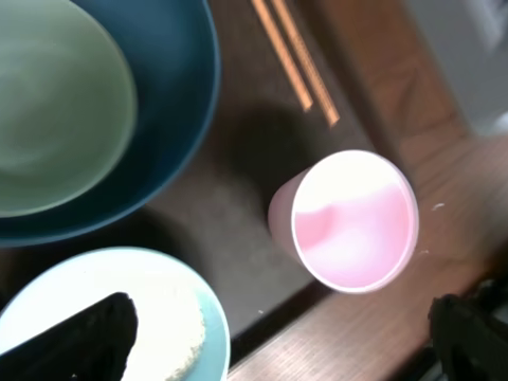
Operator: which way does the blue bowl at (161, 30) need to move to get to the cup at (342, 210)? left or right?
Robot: right
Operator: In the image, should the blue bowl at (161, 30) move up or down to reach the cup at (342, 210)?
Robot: down
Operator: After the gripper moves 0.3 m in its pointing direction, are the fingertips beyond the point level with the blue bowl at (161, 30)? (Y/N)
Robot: Y
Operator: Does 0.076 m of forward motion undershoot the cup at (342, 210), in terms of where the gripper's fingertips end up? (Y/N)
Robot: Y
